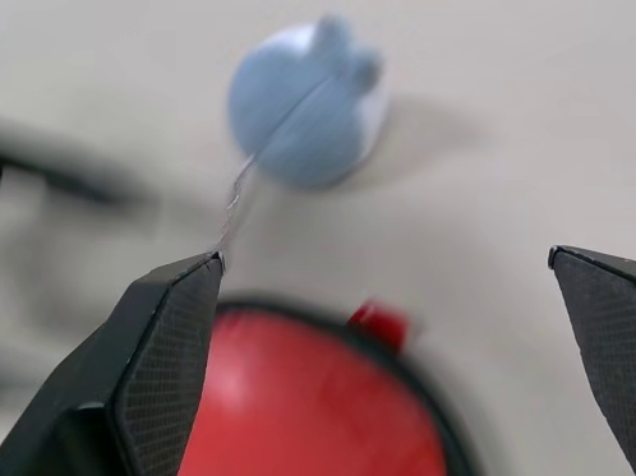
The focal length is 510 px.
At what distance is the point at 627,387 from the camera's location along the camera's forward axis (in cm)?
7.9

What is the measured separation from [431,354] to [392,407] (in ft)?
0.09

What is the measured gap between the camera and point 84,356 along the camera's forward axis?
0.220 ft

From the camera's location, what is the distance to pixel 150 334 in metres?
0.07

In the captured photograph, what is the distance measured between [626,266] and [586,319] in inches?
0.56

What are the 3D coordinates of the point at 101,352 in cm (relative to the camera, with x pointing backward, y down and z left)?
(-6.7, 1.5, 2.8)

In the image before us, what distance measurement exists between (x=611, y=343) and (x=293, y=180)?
0.18 metres

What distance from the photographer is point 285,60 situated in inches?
8.99

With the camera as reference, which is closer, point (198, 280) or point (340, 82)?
point (198, 280)

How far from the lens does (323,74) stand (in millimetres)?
226

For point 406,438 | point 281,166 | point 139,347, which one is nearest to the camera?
point 139,347

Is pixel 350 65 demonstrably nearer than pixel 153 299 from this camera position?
No

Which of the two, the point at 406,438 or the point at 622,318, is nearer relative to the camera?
the point at 622,318

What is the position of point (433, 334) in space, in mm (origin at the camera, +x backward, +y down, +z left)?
(-205, 40, -47)

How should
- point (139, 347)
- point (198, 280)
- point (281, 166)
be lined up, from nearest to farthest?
point (139, 347)
point (198, 280)
point (281, 166)

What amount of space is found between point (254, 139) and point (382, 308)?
0.10 meters

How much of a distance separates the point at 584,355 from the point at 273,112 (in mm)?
175

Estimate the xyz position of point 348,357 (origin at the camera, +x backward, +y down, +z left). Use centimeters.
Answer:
(-20.0, 4.7, -1.2)

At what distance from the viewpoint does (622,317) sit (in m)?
0.08

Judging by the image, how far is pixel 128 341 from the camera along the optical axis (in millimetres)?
69

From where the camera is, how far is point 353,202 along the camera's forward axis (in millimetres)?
253

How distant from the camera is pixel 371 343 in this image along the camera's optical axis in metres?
0.20

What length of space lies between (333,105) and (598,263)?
16.1cm
